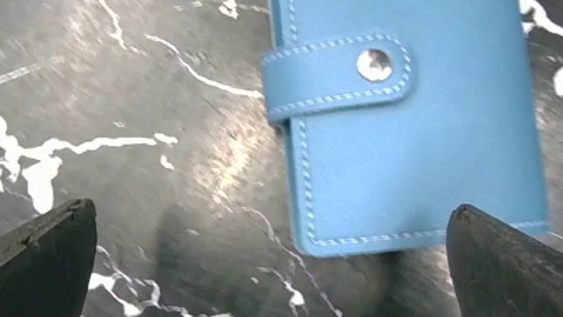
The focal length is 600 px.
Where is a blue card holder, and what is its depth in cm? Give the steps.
Location: (398, 84)
Opposite edges: (265, 89), (527, 58)
Size in the image = sqrt((527 - 265)^2 + (89 - 58)^2) = 264 px
Actual size: about 7.9 cm
Distance from the camera = focal length * actual size / size in the image = 600 * 7.9 / 264 = 18.0 cm
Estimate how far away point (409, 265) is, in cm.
18.9
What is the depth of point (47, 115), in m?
0.203
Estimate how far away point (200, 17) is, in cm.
20.4
